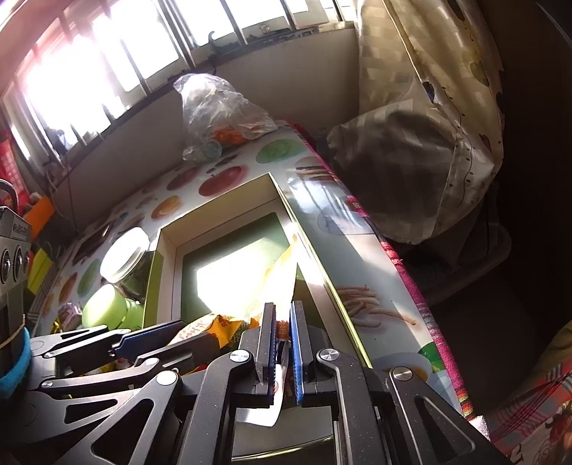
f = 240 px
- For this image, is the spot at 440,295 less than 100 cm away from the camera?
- Yes.
